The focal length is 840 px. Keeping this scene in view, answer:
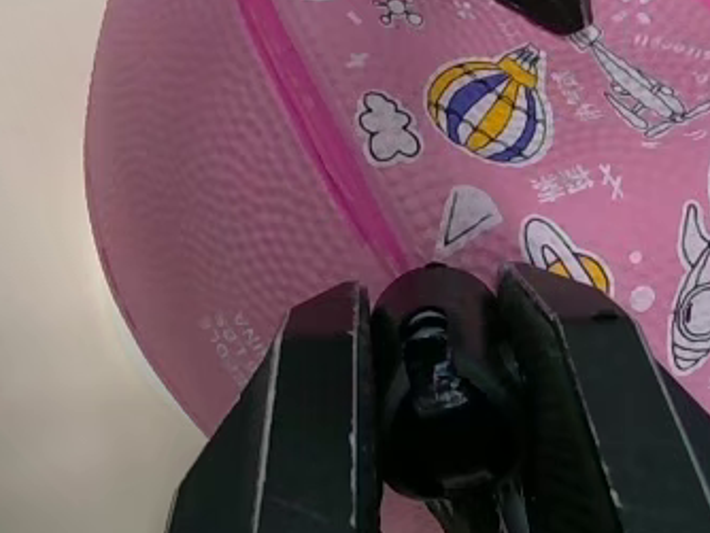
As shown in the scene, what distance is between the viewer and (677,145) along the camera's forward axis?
121 mm

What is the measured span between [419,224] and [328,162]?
16 millimetres

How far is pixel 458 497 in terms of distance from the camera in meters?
0.09

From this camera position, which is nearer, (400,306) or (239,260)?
(400,306)

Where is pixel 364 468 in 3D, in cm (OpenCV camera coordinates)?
(0.1, 1.6, 6.6)

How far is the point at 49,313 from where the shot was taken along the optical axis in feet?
0.67

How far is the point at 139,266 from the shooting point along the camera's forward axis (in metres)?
0.13

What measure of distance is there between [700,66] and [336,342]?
0.08 m

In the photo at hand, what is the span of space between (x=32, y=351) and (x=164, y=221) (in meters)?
0.09

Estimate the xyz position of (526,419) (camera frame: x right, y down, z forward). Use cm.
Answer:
(1.8, 1.6, 8.5)

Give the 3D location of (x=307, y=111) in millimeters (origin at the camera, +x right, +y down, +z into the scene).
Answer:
(-7, -22, 116)

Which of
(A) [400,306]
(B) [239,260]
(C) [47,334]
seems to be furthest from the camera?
(C) [47,334]

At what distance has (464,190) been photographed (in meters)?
0.11

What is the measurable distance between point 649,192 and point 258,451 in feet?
0.24

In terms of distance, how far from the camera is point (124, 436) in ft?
0.68

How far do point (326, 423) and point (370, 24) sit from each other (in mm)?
70

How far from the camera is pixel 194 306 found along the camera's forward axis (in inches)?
5.06

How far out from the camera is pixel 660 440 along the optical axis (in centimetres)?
6.6

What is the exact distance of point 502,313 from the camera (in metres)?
0.10

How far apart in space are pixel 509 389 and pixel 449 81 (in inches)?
1.99

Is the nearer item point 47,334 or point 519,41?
point 519,41

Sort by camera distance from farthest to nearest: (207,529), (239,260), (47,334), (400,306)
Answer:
(47,334) → (239,260) → (400,306) → (207,529)

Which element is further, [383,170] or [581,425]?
[383,170]
